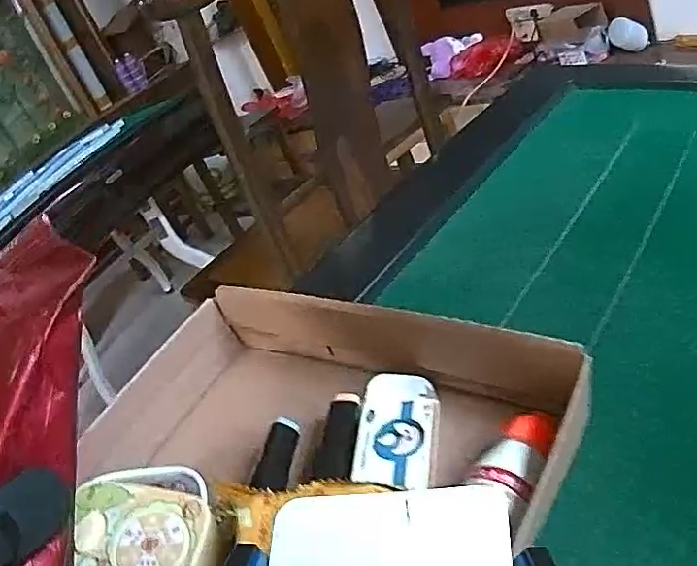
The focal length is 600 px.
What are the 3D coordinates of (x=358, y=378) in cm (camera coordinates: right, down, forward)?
(0.5, 4.4, 27.5)

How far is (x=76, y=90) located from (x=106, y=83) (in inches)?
7.02

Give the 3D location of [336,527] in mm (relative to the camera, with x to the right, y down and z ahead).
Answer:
(-3, 47, 110)

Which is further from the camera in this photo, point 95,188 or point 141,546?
point 95,188

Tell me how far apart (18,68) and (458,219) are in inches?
116.32

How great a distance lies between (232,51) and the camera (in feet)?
9.06

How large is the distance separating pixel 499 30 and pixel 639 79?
5.962ft

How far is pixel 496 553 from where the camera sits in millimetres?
99

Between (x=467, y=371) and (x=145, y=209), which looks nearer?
(x=467, y=371)

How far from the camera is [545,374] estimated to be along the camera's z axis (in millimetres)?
206

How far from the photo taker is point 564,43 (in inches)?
69.47

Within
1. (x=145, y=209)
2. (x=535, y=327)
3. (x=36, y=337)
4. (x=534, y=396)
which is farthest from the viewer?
(x=145, y=209)

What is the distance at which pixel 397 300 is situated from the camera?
0.33 meters

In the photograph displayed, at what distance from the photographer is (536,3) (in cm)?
193.3

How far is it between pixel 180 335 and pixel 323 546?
0.22 metres

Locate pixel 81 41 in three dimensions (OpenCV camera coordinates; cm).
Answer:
(-138.8, -132.8, 276.2)

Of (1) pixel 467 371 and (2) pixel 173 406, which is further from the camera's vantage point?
(2) pixel 173 406

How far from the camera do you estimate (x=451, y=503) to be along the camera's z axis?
0.359 ft

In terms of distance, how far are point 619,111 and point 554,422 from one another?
33.6 centimetres

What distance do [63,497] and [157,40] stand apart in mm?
3220

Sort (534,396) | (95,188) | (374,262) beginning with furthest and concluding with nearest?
(95,188) → (374,262) → (534,396)

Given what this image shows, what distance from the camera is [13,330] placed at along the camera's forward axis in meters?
0.17

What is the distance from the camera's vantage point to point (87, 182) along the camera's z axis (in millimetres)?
1420
